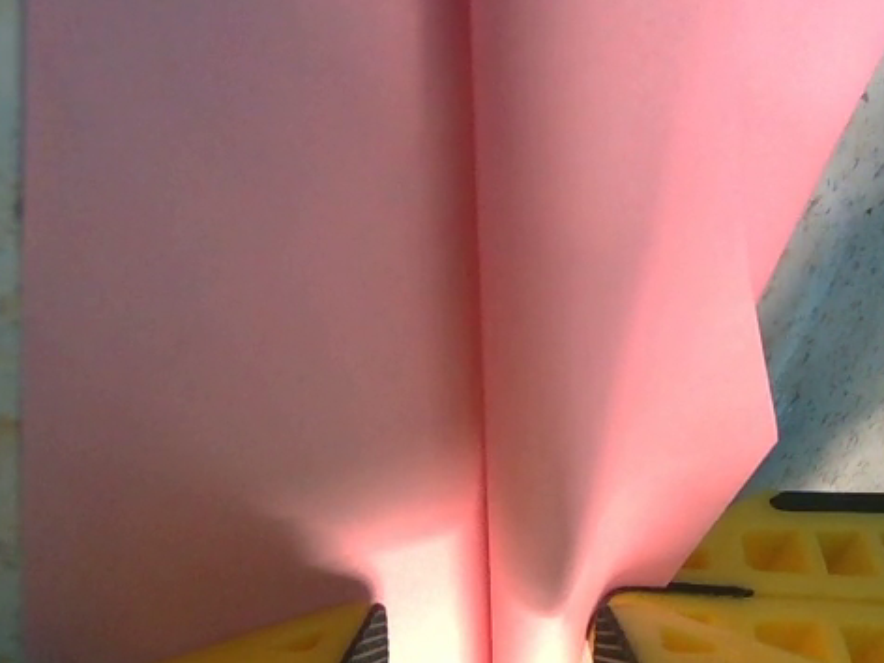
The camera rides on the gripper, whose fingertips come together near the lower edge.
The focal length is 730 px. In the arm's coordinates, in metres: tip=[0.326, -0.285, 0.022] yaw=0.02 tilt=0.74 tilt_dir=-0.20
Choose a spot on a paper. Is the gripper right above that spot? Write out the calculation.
Paper: at (412, 212)
Going straight down, the gripper lands at: (442, 593)
Offset right in the image ≈ 0.000 m
Offset up in the image ≈ 0.055 m
Image right, in the arm's axes = (cos(yaw), sin(yaw)) = (cos(0.02), sin(0.02)) = (1.000, 0.020)
Image up, in the arm's axes = (-sin(yaw), cos(yaw)) = (-0.020, 1.000)
Move = offset right × image right + offset up × image up = 0.000 × (1.000, 0.020) + 0.055 × (-0.020, 1.000) = (-0.001, 0.055) m
New position = tip + move = (0.326, -0.285) + (-0.001, 0.055) = (0.325, -0.230) m
Distance to move = √((-0.001)² + 0.055²) = 0.055 m
Lined up (within 0.02 m)? 0.055 ≥ 0.02, so no
